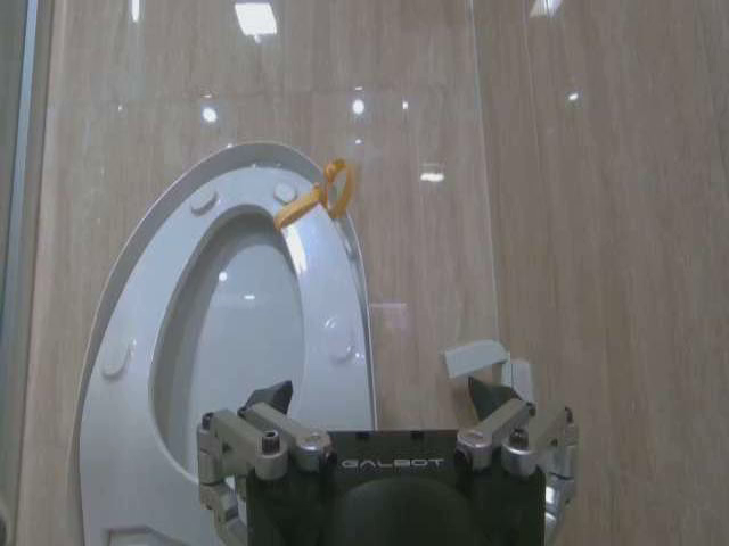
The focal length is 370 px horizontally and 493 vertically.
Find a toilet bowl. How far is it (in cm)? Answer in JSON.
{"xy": [223, 306], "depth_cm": 56.8}
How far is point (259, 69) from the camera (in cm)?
91.8
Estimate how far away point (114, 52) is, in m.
0.917
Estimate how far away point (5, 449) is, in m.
0.757
